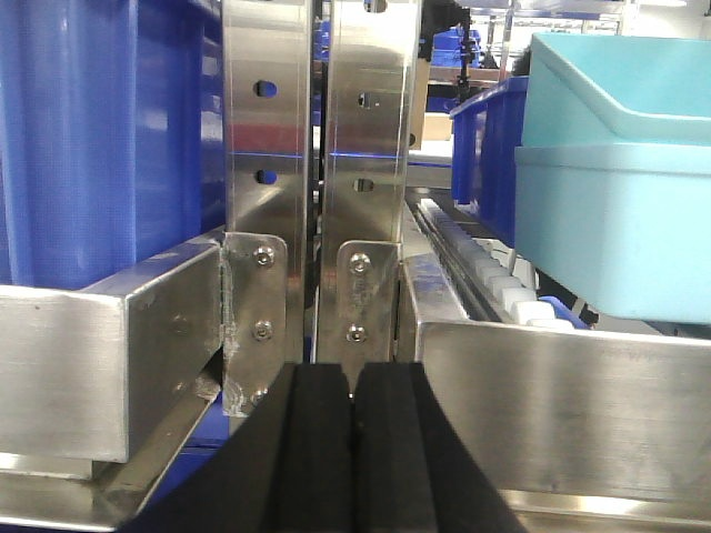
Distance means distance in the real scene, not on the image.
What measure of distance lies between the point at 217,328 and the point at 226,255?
4.6 centimetres

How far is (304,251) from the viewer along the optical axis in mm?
335

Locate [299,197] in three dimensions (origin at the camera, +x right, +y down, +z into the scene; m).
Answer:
(-0.025, -0.027, 0.324)

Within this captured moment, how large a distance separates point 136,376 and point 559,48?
1.530 ft

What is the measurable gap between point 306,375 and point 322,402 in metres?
0.010

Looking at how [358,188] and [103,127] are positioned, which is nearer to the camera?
[103,127]

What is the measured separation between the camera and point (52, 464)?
9.65 inches

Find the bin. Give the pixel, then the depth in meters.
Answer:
(616,200), 0.329 meters

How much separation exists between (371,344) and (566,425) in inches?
5.67

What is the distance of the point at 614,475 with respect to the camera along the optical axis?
0.232 metres

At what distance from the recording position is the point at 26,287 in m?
0.240

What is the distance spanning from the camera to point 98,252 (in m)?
0.262

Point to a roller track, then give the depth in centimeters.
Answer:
(488, 272), 45.4 centimeters

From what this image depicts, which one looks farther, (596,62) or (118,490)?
(596,62)

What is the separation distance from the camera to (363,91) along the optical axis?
0.996 ft

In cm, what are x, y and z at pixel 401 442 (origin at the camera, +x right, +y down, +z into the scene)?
(0.9, 3.1, 8.5)

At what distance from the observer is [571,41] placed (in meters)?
0.506

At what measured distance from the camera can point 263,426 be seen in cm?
9.1

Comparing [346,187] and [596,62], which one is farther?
[596,62]

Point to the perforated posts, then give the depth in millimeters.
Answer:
(344, 167), 319 millimeters
